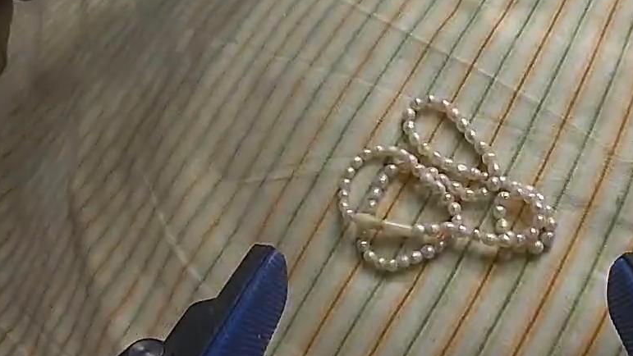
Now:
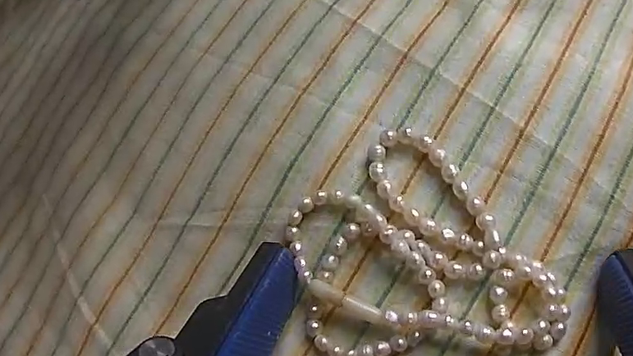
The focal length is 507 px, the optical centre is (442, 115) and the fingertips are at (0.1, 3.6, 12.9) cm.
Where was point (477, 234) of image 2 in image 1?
[483, 167]
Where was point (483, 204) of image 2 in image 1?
[488, 146]
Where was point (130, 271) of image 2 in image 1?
[220, 219]
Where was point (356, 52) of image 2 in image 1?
[391, 46]
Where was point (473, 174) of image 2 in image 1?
[480, 125]
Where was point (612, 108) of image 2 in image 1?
[584, 73]
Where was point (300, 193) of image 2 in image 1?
[352, 148]
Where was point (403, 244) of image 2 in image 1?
[429, 176]
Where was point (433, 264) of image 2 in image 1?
[451, 190]
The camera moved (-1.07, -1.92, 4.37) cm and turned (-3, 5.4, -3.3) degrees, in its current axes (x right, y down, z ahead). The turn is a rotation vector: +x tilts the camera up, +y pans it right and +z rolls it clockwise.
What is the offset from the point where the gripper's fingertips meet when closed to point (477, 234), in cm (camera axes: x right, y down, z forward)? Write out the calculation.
In image 1: (483, 167)
Lens distortion: small
Without the rotation = (483, 167) rotated by (3, -5.4, 3.3) degrees = (433, 141)
Disparity in y = 141 − 234 = -93 px
Pixels from centre = 141 − 115 = 26 px
Depth = (focal length × move down − pixels from centre × move ahead) / disparity = (507 × (-1.92) − 26 × 4.37) / (-93) = (-973.44 − 113.62) / (-93) = -1087.06 / (-93) = 11.7 cm
Right of the camera = (x − centre x) × depth / focal length = (477 − 442) × 11.7 / 507 = 0.8 cm
Down from the camera = (y − centre y) × depth / focal length = (234 − 115) × 11.7 / 507 = 2.7 cm
Offset = (right, down, depth) − fingertips = (0.8, 2.7, 11.7) − (0.1, 3.6, 12.9) = (0.7, -0.9, -1.2) cm
If I closed now, would that point be between the fingertips? maybe
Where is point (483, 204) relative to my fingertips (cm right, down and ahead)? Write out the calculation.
In image 1: (488, 146)
Lens distortion: small
Without the rotation = (488, 146) rotated by (3, -5.4, 3.3) degrees = (439, 121)
Disparity in y = 121 − 204 = -83 px
Pixels from centre = 121 − 115 = 6 px
Depth = (focal length × move down − pixels from centre × move ahead) / disparity = (507 × (-1.92) − 6 × 4.37) / (-83) = (-973.44 − 26.22) / (-83) = -999.66 / (-83) = 12.0 cm
Right of the camera = (x − centre x) × depth / focal length = (483 − 442) × 12.0 / 507 = 1.0 cm
Down from the camera = (y − centre y) × depth / focal length = (204 − 115) × 12.0 / 507 = 2.1 cm
Offset = (right, down, depth) − fingertips = (1.0, 2.1, 12.0) − (0.1, 3.6, 12.9) = (0.9, -1.5, -0.9) cm
If I closed now, would that point be between the fingertips? maybe
